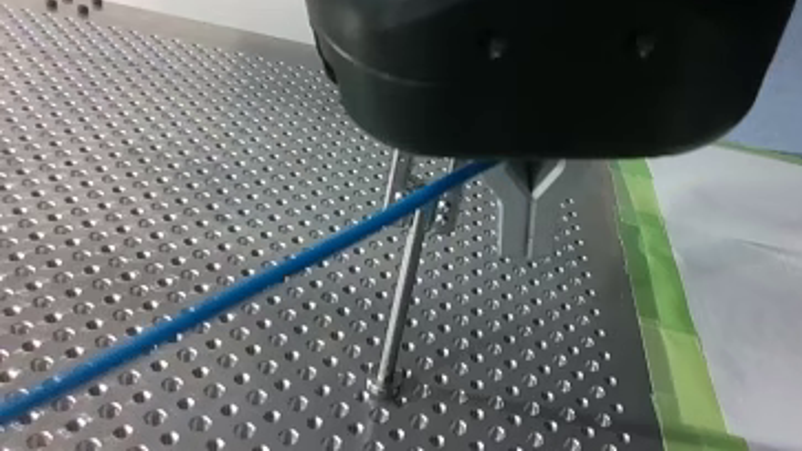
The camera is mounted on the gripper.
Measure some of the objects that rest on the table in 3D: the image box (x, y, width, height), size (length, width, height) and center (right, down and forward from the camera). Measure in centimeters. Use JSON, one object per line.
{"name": "metal rod", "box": [376, 210, 55, 188], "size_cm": [0.9, 0.7, 10.6], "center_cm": [0.0, 4.3, 32.6]}

